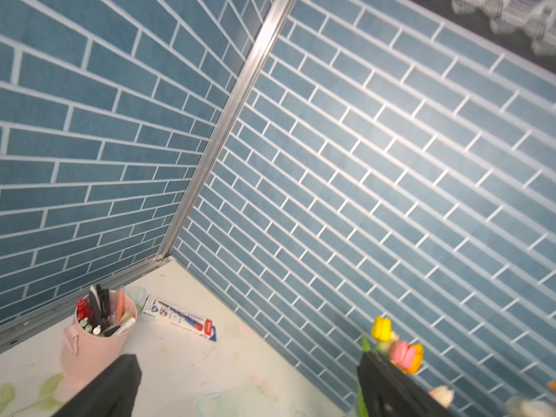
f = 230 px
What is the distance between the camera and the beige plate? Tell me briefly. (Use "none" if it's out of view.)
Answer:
none
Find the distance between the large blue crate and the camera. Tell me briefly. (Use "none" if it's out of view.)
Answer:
none
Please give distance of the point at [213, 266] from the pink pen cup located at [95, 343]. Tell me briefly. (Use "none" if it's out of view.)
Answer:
That's roughly 16.0 in.
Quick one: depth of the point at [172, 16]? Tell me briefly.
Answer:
Roughly 14.1 in.
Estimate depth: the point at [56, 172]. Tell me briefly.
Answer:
It's about 12.4 in away.
